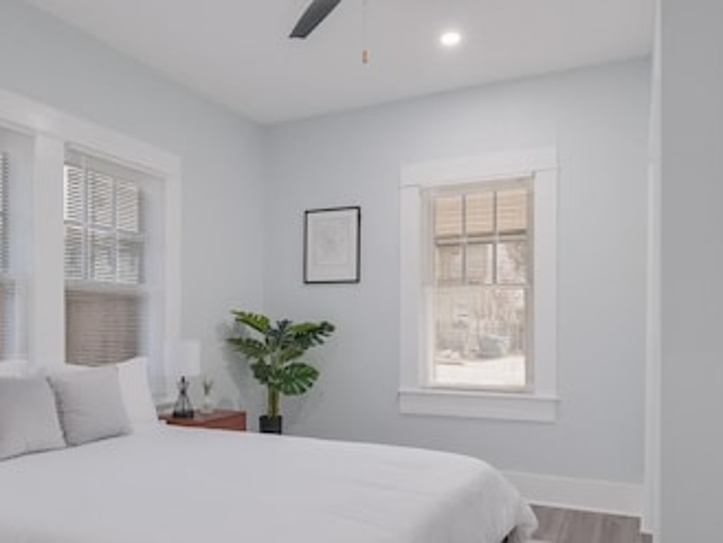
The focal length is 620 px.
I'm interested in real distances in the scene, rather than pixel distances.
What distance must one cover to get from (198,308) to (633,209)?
313 cm

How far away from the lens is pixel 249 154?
5343mm

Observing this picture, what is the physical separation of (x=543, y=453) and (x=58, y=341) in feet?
10.8

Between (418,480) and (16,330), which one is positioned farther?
(16,330)

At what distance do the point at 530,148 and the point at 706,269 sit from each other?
2277mm

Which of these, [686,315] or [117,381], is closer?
[686,315]

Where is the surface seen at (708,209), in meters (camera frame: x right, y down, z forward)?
(1.32, -0.22, 2.48)

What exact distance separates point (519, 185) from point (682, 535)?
9.35 feet

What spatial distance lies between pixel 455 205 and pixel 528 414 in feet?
5.48

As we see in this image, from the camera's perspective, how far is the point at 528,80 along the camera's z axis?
462 cm

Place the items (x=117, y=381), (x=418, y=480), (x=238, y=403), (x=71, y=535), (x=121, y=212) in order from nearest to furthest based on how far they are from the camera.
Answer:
(x=71, y=535) → (x=418, y=480) → (x=117, y=381) → (x=121, y=212) → (x=238, y=403)

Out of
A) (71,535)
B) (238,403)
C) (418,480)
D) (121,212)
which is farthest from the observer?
(238,403)

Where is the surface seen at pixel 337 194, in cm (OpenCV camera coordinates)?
(-21, -60, 518)

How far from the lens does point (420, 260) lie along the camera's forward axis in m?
4.84

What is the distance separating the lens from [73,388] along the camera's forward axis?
9.49 feet

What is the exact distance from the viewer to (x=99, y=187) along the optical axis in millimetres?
3933

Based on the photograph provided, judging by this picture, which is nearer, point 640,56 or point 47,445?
point 47,445

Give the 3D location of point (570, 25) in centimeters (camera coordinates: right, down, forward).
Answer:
(119, -140, 385)

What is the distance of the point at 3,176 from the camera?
3.36 meters

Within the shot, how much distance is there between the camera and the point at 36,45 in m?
3.46

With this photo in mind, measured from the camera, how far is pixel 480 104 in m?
4.75

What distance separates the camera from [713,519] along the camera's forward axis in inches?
91.5

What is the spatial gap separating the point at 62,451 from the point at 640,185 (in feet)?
12.5
